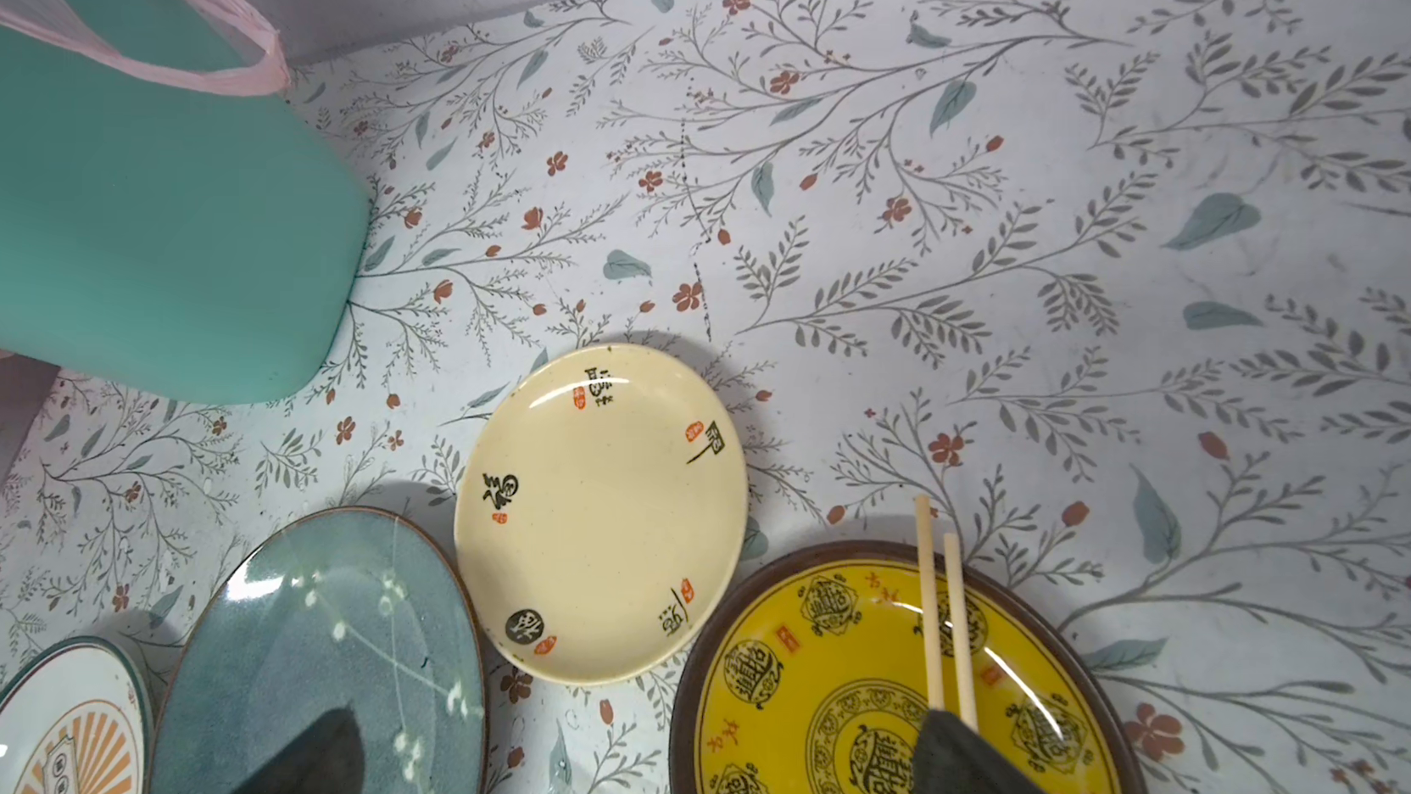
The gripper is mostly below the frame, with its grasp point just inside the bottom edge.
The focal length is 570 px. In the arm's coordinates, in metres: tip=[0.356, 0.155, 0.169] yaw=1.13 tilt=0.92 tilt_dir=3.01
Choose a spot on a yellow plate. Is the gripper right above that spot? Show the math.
Yellow plate: at (759, 718)
Spot straight below the gripper: (785, 710)
Offset right in the image ≈ -0.011 m
Offset up in the image ≈ -0.003 m
Image right, in the arm's axes = (cos(yaw), sin(yaw)) = (cos(1.13), sin(1.13)) = (0.427, 0.904)
Image up, in the arm's axes = (-sin(yaw), cos(yaw)) = (-0.904, 0.427)
Move = offset right × image right + offset up × image up = -0.011 × (0.427, 0.904) + (-0.003) × (-0.904, 0.427) = (-0.002, -0.011) m
Goal = tip + move = (0.356, 0.155) + (-0.002, -0.011) = (0.354, 0.144) m
Distance to move = √((-0.002)² + (-0.011)²) = 0.011 m
Lined up (within 0.02 m)? 0.011 < 0.02, so yes
